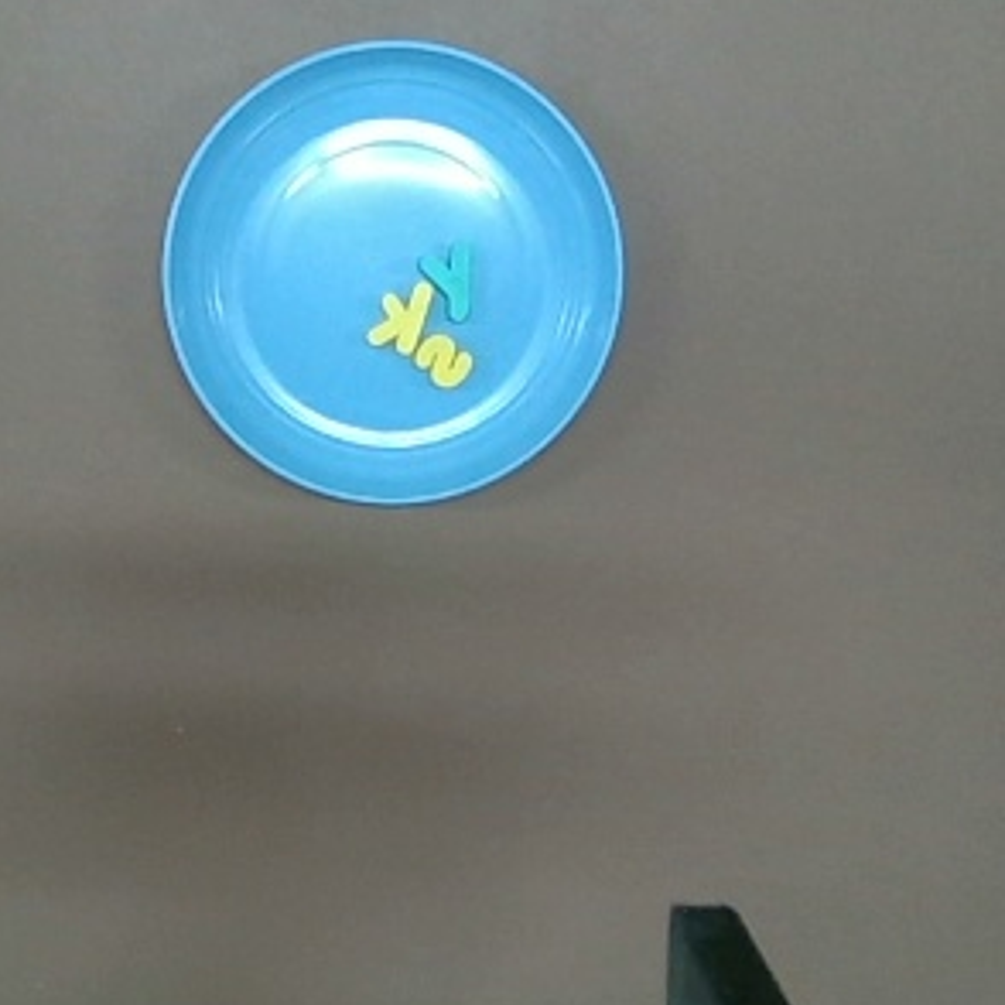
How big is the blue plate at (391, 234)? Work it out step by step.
Physical size: about 19.9 cm
Edge pixels: (393, 42), (393, 504)
Apparent size = 504 - 42 = 462 px
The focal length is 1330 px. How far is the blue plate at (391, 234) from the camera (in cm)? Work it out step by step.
Depth = focal length * physical size / apparent size = 1330 * 19.9 / 462 = 57.3 cm
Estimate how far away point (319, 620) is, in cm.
61.8
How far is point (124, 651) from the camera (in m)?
0.62
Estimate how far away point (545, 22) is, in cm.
57.9
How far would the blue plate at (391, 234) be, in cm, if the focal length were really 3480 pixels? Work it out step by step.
Depth = focal length * physical size / apparent size = 3480 * 19.9 / 462 = 149.9 cm
